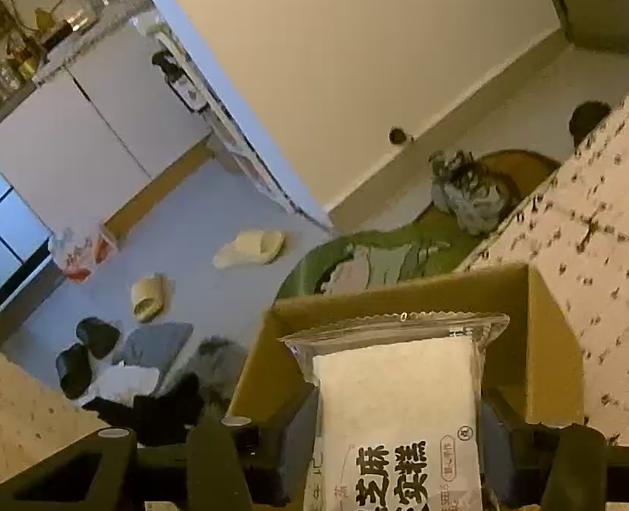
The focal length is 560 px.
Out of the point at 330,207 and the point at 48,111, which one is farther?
the point at 48,111

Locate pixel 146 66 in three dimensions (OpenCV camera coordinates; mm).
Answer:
(-714, -776, 2201)

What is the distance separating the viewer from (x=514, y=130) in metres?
1.329

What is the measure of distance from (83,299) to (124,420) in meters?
1.065

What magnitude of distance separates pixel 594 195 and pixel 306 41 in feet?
3.252

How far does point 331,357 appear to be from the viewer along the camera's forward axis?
139 millimetres

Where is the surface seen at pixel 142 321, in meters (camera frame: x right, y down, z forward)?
(-0.529, 0.196, 1.669)

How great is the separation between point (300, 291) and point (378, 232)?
22.6cm

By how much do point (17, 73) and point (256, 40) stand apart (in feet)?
5.546

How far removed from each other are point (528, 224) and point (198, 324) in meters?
1.198

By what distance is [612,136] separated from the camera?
1.274ft

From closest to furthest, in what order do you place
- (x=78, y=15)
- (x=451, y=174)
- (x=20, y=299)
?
(x=451, y=174) < (x=78, y=15) < (x=20, y=299)

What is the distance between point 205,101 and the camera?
1.461 meters

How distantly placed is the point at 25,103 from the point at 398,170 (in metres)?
1.613

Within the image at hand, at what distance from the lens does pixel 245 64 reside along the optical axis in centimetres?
119.1

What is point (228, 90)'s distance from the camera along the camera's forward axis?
1262mm

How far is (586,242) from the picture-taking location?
0.344 m

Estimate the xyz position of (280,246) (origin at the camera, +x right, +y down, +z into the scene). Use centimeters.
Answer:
(-8.9, -2.3, 148.0)

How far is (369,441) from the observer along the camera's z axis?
0.394ft

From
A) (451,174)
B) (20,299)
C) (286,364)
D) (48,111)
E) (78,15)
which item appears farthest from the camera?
(20,299)

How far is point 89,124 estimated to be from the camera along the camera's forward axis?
86.37 inches

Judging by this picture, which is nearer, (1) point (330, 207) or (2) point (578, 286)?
(2) point (578, 286)

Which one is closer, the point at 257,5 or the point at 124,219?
the point at 257,5
